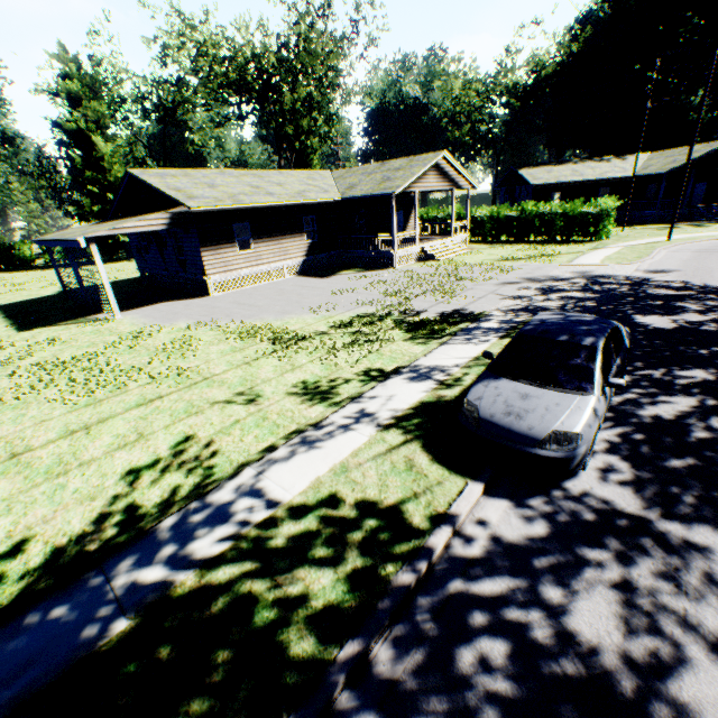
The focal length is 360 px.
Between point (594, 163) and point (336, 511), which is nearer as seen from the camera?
point (336, 511)

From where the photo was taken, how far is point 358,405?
7574mm

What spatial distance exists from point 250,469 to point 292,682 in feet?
10.4

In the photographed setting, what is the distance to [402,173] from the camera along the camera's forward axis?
22844 millimetres

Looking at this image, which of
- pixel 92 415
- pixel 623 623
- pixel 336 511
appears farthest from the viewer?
pixel 92 415

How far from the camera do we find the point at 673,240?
23969 mm

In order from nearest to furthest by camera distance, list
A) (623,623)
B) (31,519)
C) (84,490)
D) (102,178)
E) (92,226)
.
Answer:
(623,623) < (31,519) < (84,490) < (92,226) < (102,178)

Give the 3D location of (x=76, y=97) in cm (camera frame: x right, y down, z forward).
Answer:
(-2861, -2657, 3641)

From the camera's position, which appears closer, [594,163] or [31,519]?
[31,519]

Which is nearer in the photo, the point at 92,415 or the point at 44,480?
the point at 44,480

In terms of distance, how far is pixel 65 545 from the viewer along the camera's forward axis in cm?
494

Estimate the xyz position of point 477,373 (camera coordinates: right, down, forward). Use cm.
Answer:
(280, 33, 850)

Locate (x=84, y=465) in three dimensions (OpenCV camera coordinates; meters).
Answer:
(-5.04, 1.95, 6.59)

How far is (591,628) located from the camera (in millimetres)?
3514

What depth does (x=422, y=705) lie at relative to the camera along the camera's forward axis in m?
3.09

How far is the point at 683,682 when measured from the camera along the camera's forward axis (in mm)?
3080

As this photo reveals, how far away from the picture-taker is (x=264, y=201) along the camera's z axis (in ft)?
63.7

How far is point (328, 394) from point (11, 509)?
18.6ft

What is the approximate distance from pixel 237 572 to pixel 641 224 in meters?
44.7

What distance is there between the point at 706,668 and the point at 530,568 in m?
1.49

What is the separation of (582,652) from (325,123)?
6018 cm

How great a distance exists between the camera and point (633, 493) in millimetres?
5000

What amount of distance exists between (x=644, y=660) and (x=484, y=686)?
1.49 meters
